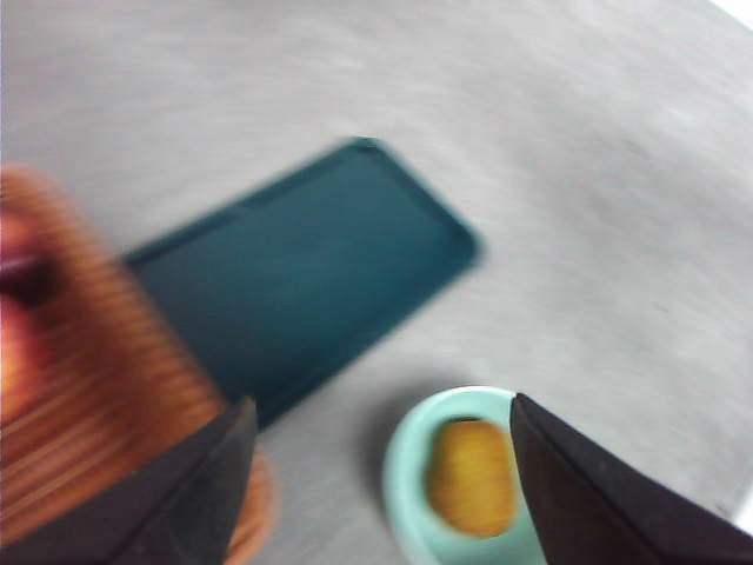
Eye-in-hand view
Question: Quick one: is the brown oval fruit located at (x=472, y=470) leftward of the tool tip? Write 1 for yes and 0 for no.
Answer: 0

Question: How far forward along the approach axis does the brown oval fruit located at (x=472, y=470) sit relative to the gripper's fingertips, in mm? Reply in plain English.
Answer: Estimated 159 millimeters.

Question: Can you tell me the distance from the gripper's fingers to the mint-teal bowl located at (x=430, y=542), in mm? Reply in plain English.
Answer: Around 259 millimeters, I'd say.

Question: Camera frame question: should the TCP go up or down to point at the brown oval fruit located at (x=472, y=470)? Reply in plain English.
Answer: That's a move down.

